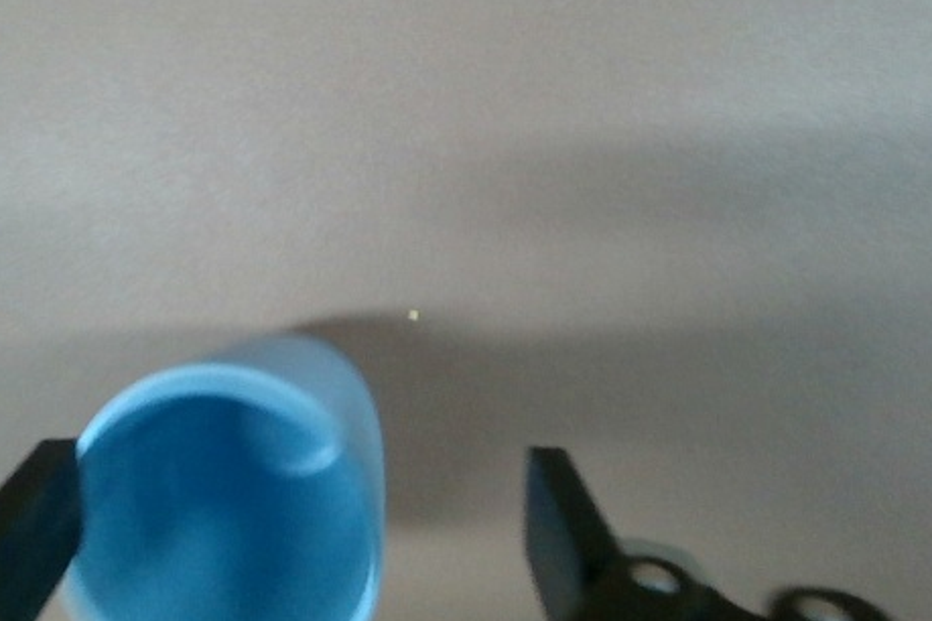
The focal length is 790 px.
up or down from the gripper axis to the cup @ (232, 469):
Down
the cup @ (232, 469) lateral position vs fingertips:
Left by 32 mm
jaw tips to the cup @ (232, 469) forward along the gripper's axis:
104 mm
